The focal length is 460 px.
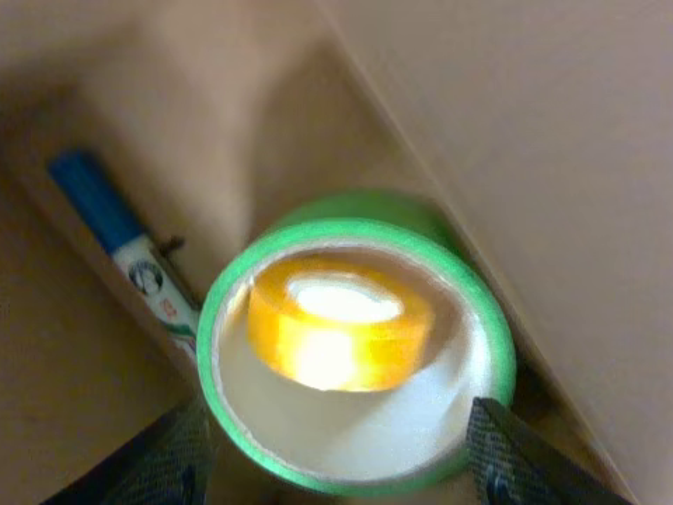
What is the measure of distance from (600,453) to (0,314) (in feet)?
0.776

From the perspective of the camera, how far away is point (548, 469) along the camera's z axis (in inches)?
2.51

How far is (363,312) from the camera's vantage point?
0.138 metres

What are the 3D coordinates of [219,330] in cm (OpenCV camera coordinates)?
(-3.6, 2.4, 14.0)

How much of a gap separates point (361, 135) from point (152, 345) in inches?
4.84

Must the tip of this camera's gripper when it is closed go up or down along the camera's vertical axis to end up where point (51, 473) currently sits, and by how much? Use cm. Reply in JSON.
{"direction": "down", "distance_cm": 3.3}

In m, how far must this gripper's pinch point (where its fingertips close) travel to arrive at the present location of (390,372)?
0.050

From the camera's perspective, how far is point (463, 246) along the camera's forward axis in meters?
0.172

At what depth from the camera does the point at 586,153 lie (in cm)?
15.7

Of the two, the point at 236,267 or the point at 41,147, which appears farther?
the point at 41,147

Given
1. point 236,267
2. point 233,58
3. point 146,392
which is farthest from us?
point 146,392

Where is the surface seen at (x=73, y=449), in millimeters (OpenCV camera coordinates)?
(-86, 64, 148)

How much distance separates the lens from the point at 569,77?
0.493 ft

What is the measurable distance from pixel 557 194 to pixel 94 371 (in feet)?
0.592

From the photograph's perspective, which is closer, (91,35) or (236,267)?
(236,267)

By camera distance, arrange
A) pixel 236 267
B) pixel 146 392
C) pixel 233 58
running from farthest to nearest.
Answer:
pixel 146 392
pixel 233 58
pixel 236 267

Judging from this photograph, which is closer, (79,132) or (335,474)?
(335,474)

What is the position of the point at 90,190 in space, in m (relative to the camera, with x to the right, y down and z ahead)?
(-0.092, -0.023, 0.171)

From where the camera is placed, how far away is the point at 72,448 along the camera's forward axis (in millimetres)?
148

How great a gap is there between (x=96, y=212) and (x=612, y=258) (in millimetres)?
194

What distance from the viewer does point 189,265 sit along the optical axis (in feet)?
0.613

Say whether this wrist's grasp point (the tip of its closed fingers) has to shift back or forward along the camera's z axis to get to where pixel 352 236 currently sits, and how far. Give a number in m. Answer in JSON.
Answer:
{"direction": "forward", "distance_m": 0.031}

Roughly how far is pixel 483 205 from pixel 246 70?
0.322 feet

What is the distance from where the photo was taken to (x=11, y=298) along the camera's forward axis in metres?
0.152

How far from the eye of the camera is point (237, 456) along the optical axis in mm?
206

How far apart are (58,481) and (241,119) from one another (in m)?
0.132

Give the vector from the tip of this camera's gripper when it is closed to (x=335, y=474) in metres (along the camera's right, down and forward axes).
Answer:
(-0.001, 0.040, 0.057)
